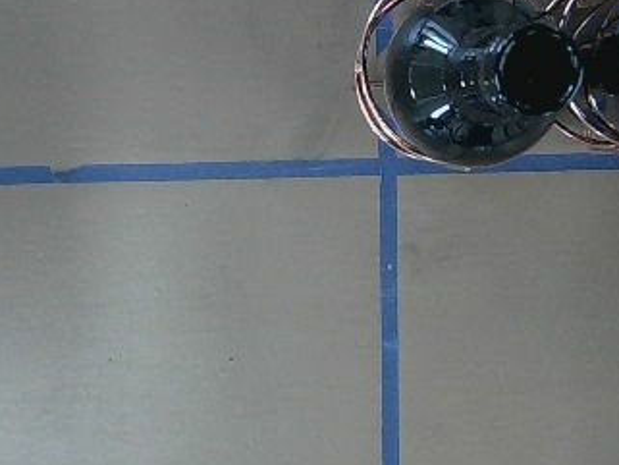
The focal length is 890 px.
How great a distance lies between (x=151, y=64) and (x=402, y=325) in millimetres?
204

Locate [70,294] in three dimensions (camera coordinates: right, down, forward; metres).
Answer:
(-0.136, 0.035, 0.520)

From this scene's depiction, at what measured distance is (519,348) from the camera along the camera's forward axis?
515mm

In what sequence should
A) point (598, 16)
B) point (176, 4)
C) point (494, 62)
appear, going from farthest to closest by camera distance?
point (176, 4), point (598, 16), point (494, 62)

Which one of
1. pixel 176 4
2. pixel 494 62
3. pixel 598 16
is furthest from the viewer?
pixel 176 4

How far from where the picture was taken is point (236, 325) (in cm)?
51.9

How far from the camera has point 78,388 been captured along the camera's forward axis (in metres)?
0.53

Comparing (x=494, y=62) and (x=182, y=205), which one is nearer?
(x=494, y=62)

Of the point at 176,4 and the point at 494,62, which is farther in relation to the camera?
the point at 176,4

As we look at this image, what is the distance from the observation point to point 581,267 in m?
0.51

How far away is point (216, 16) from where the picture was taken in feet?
1.64

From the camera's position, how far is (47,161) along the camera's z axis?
511 millimetres

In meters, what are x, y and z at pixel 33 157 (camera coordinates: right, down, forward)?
(-0.154, -0.042, 0.512)

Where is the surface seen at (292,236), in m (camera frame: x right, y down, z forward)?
(-0.010, 0.002, 0.512)

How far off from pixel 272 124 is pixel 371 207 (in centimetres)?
7.3

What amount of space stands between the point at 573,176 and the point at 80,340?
29.9 centimetres

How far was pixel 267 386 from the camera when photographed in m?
0.52

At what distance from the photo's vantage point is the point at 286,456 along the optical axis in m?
0.53

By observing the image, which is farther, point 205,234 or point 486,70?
point 205,234

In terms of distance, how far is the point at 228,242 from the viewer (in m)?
0.51

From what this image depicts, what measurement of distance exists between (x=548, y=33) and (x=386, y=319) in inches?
11.45

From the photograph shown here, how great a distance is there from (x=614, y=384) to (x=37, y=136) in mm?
361

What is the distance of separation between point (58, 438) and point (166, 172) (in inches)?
6.66
